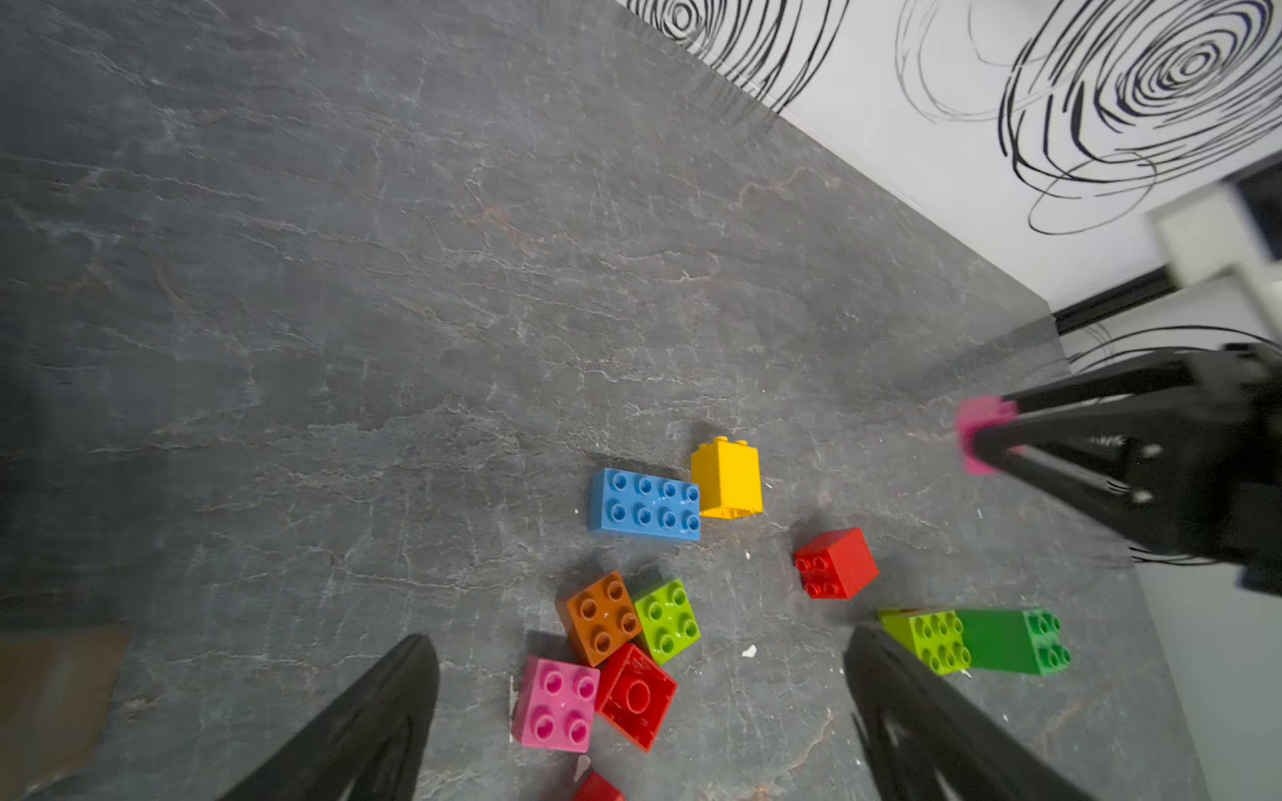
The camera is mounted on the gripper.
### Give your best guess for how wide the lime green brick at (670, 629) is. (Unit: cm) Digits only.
3.0

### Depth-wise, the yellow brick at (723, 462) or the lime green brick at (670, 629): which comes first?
lime green brick

